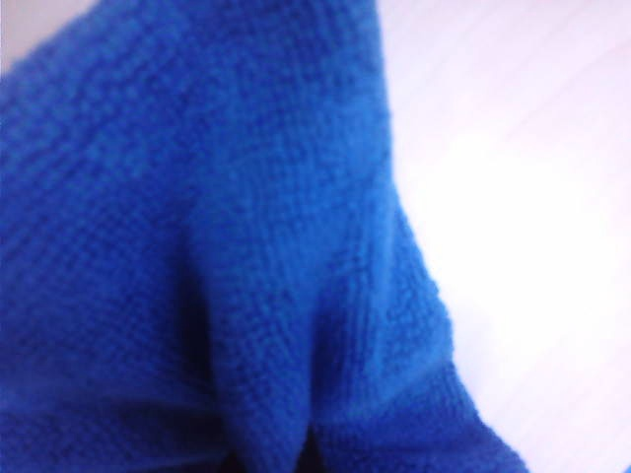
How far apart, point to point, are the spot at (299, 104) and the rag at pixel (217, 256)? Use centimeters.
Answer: ~2.9 cm
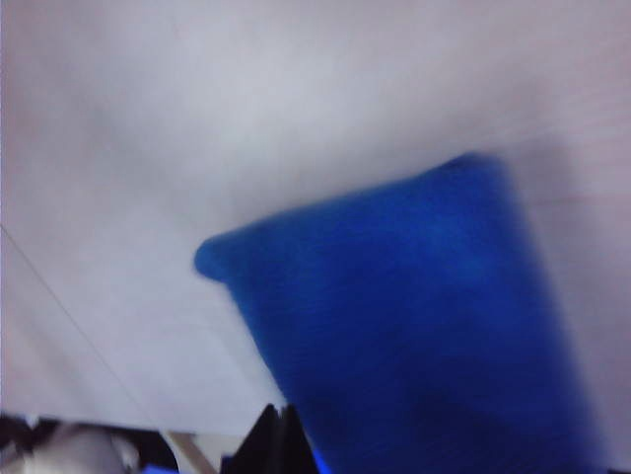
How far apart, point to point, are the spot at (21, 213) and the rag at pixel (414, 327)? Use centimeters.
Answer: ~37.2 cm
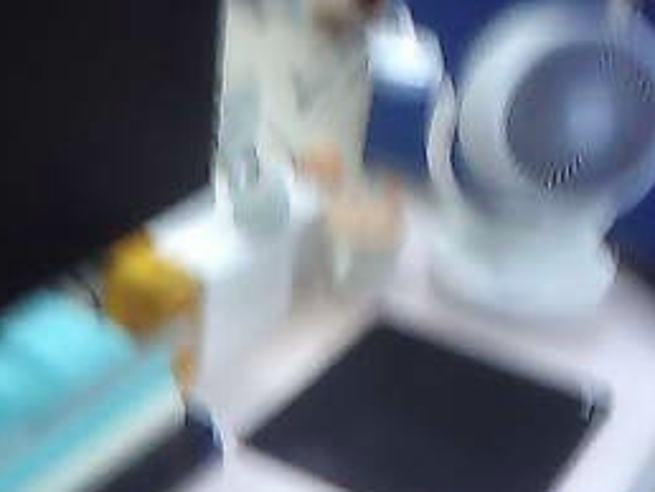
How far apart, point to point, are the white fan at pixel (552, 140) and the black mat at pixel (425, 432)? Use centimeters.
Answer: ~29.9 cm
